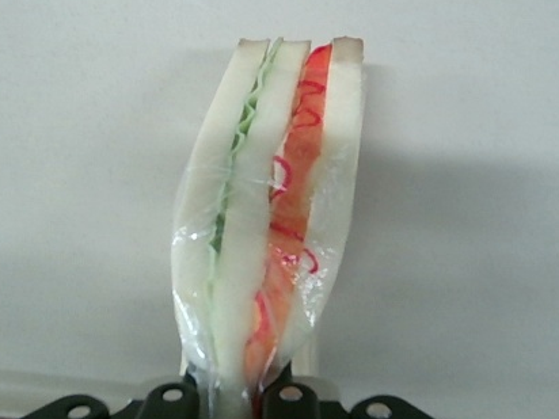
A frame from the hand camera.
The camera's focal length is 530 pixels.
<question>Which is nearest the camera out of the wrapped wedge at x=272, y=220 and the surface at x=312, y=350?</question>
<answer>wrapped wedge at x=272, y=220</answer>
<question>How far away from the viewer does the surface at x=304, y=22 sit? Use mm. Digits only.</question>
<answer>218</answer>
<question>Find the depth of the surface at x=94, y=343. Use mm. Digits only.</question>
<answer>264</answer>
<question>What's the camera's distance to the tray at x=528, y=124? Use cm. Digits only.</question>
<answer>22.9</answer>
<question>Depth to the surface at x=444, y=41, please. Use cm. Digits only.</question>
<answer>21.9</answer>
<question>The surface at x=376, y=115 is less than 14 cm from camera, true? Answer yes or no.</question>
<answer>No.</answer>
